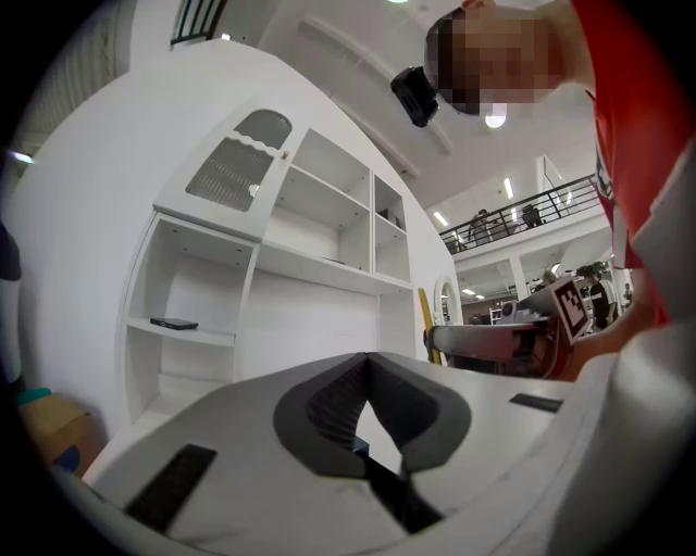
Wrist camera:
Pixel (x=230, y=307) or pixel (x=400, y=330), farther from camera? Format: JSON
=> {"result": "pixel (x=400, y=330)"}
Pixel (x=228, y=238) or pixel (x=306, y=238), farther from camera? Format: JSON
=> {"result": "pixel (x=306, y=238)"}
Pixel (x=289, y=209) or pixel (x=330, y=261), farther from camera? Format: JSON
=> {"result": "pixel (x=289, y=209)"}
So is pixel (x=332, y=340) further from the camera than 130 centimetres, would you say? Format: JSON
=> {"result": false}
